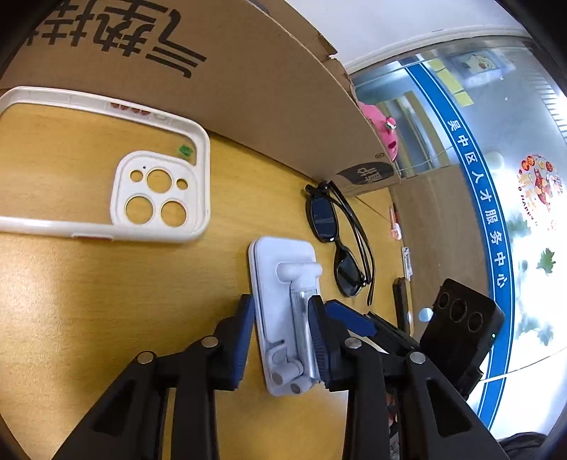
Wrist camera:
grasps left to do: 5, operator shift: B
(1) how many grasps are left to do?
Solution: 5 grasps
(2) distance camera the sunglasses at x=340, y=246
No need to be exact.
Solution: 0.24 metres
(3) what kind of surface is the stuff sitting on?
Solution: It's all on a yellowish-brown tabletop that looks like wood.
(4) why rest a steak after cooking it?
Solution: Resting lets the juices settle back into the meat, so less runs out when you cut it.
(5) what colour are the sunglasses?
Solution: The sunglasses are black.
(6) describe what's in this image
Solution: A black gripper reaches over a table at a pale case-like item, with a white phone case frame, black sunglasses and a cardboard box nearby, and glass with a blue strip of Chinese text in the background.
